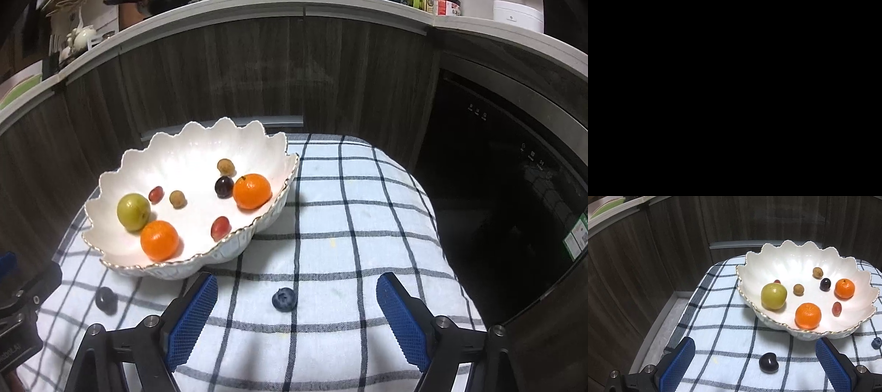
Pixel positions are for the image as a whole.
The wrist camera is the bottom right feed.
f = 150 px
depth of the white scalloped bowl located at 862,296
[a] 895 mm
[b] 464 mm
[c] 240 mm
[c] 240 mm
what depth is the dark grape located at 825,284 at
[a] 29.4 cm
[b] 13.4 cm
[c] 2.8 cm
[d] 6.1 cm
[a] 29.4 cm
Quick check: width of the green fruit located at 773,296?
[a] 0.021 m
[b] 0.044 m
[b] 0.044 m
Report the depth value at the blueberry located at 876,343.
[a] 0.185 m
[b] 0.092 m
[a] 0.185 m
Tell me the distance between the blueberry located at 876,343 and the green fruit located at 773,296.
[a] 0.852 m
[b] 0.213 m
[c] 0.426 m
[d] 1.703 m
[b] 0.213 m
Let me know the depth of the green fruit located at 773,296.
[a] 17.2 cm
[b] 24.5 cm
[b] 24.5 cm
